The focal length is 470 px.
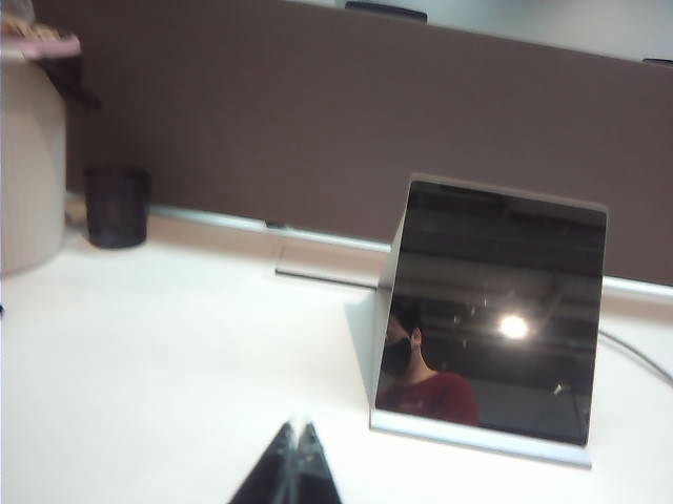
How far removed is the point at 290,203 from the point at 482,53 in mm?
348

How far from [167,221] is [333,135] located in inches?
11.78

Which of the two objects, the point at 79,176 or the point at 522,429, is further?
the point at 79,176

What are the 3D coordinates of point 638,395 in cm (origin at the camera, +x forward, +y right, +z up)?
(52.7, 32.6, -15.6)

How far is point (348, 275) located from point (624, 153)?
430mm

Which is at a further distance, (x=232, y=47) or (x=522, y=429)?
(x=232, y=47)

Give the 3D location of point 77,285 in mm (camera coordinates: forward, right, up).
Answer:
(552, -308, -36)

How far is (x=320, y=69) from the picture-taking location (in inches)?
25.66

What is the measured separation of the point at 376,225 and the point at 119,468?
0.515m

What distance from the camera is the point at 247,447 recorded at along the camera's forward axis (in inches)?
14.81

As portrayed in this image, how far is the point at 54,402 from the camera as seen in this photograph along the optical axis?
38.7 cm

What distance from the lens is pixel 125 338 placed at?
18.82 inches

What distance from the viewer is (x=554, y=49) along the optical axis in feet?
2.041

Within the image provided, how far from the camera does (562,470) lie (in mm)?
407

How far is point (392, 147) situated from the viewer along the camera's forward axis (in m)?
0.698

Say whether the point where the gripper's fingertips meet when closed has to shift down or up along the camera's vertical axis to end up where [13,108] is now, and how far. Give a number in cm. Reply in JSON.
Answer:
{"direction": "up", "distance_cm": 18.7}

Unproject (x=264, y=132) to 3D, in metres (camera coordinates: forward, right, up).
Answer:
(0.700, -0.117, 0.179)

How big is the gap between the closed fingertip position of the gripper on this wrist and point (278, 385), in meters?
0.348

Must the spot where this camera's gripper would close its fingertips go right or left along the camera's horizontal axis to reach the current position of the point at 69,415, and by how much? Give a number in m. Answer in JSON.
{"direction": "left", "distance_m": 0.206}

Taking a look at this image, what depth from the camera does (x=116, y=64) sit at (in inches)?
26.17

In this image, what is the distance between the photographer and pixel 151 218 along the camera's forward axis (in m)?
0.757

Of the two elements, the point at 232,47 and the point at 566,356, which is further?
the point at 232,47

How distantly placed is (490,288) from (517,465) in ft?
0.511

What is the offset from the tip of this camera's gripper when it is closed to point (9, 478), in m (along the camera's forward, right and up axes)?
(0.206, -0.215, -0.108)

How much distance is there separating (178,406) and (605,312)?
60.2cm
